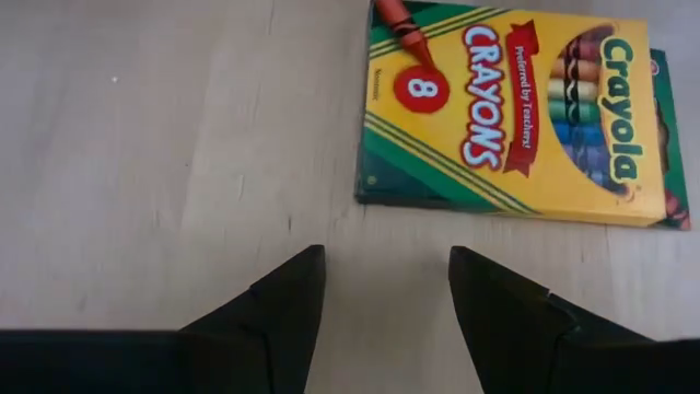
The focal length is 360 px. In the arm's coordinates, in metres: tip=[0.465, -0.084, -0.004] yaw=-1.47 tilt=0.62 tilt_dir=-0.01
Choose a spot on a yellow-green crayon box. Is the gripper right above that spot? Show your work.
Yellow-green crayon box: at (514, 104)
Going straight down, the gripper lands at: (385, 262)
Error right in the image ~ 0.041 m
Error up in the image ~ 0.049 m
Image right, in the arm's axes = (cos(yaw), sin(yaw)) = (cos(-1.47), sin(-1.47)) = (0.101, -0.995)
Image up, in the arm's axes = (-sin(yaw), cos(yaw)) = (0.995, 0.101)
Move = error right * image right + error up * image up = 0.041 * (0.101, -0.995) + 0.049 * (0.995, 0.101) = (0.053, -0.036) m
Target = tip + move = (0.465, -0.084) + (0.053, -0.036) = (0.518, -0.120) m
Distance to move = sqrt(0.053**2 + (-0.036)**2) = 0.064 m
Lined up (within 0.02 m)? 0.064 >= 0.02, so no
